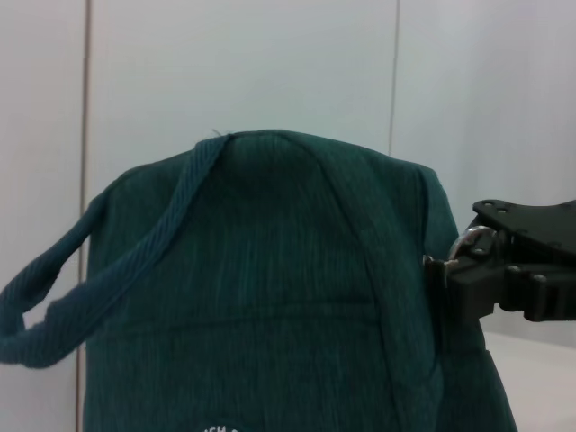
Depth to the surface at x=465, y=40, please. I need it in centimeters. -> 76.5 cm.
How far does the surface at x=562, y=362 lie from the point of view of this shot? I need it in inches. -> 26.6 in.
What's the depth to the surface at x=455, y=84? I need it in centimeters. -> 75.4 cm.
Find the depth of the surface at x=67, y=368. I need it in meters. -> 0.396 m.
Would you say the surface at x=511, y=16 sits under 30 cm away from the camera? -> No.
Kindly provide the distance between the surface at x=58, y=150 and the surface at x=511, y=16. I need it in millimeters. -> 746 mm.
